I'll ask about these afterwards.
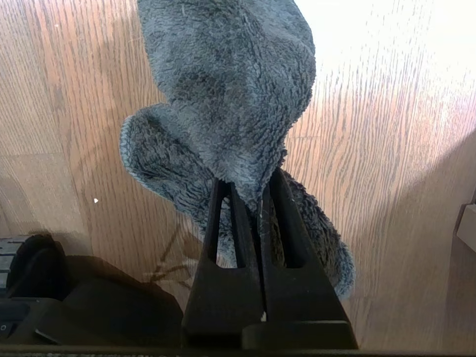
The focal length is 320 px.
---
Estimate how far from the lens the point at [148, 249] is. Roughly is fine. 546 millimetres.
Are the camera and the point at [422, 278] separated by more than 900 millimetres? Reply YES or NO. NO.
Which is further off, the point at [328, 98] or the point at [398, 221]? The point at [398, 221].
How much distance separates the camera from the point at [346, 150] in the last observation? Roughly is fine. 479 millimetres.
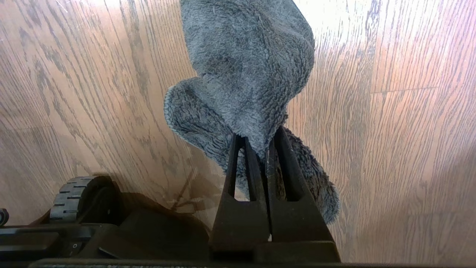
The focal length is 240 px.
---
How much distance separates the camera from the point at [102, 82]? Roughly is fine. 449 millimetres.
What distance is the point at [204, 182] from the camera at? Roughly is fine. 539 millimetres.
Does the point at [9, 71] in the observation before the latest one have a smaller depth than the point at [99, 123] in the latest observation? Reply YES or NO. YES.
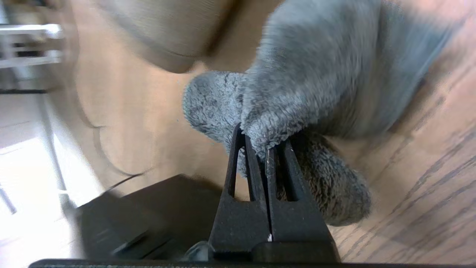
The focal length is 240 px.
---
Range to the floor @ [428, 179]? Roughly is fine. 222 millimetres.
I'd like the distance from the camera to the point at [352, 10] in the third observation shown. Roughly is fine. 122 millimetres.
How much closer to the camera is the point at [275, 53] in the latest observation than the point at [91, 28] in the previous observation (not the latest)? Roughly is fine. 292 millimetres.
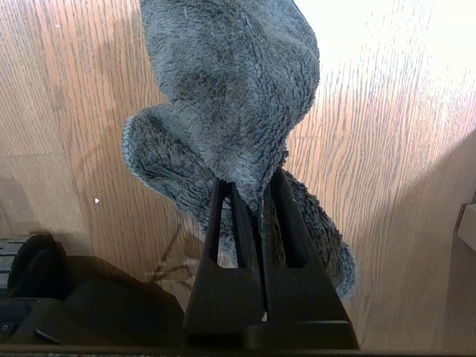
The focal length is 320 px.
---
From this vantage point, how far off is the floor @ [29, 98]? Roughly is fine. 437 millimetres.
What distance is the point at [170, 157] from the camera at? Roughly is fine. 147 millimetres.
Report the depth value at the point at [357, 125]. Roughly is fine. 464 millimetres.
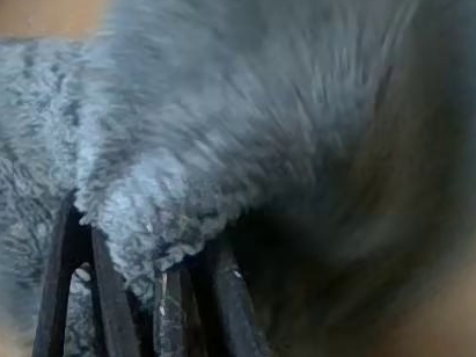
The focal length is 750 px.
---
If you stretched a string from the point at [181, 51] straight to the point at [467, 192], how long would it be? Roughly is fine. 64 millimetres.
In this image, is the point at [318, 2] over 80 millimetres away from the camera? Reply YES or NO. YES.
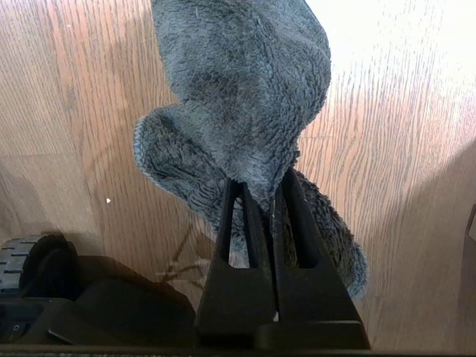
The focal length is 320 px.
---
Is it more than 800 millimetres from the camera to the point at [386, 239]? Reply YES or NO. NO.
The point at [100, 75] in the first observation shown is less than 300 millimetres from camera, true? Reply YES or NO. NO.
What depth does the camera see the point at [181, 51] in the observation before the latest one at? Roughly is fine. 124 millimetres.
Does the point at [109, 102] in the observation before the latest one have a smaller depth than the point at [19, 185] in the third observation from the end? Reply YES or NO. YES.
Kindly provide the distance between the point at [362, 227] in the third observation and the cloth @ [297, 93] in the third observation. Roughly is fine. 249 millimetres.
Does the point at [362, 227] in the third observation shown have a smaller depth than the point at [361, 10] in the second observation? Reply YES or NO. YES.
